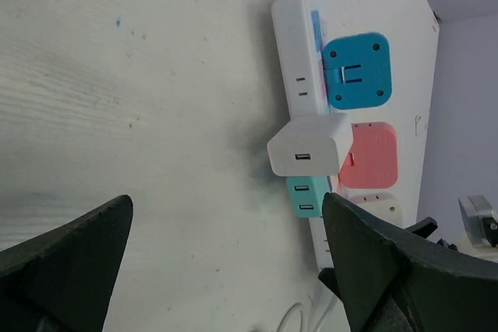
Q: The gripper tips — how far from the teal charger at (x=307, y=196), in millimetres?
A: Approximately 145 mm.
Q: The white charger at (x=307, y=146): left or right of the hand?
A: For the white charger at (x=307, y=146), it's right.
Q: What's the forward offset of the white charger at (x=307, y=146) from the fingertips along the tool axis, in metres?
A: Approximately 0.080 m.
